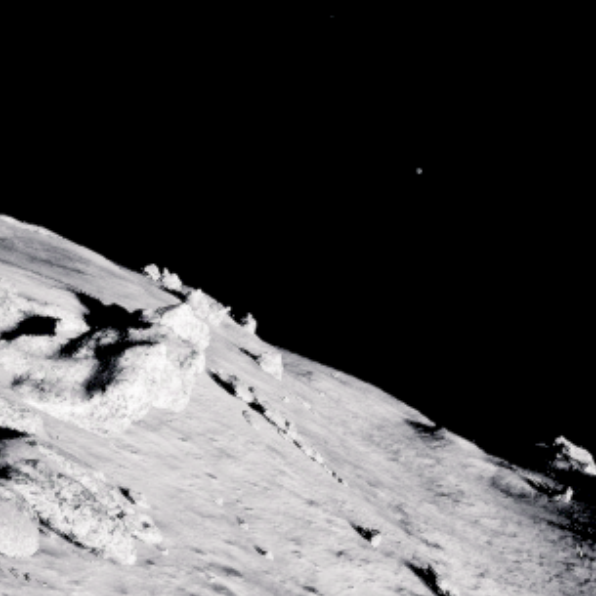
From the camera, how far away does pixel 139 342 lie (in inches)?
655

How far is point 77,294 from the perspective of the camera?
84.3 ft

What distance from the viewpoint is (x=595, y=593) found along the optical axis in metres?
47.6

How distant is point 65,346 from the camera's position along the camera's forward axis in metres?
16.9

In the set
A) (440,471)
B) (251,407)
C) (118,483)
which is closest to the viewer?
(118,483)

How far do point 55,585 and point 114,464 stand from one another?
19.7 feet

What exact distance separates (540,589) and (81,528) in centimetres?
3974

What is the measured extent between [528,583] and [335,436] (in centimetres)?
2054

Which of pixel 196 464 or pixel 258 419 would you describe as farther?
pixel 258 419

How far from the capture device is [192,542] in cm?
1322

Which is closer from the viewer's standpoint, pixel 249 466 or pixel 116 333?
pixel 116 333

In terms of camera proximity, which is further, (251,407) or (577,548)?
(577,548)

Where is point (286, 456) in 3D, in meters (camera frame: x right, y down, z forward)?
(-0.28, 6.22, 24.12)

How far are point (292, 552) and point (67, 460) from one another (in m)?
7.80

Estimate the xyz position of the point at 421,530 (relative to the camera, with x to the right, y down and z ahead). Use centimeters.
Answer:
(750, 1408, 3592)

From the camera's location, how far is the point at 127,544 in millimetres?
10239

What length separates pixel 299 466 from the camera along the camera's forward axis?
79.9 ft

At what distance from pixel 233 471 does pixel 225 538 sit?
455cm

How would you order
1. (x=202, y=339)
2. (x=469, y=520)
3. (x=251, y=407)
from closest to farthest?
(x=202, y=339), (x=251, y=407), (x=469, y=520)

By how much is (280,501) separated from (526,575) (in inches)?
1266

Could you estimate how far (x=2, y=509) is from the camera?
862 cm

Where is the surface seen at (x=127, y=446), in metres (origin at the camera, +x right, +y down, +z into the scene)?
(-4.04, 3.77, 16.15)

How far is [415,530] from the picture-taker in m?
34.1
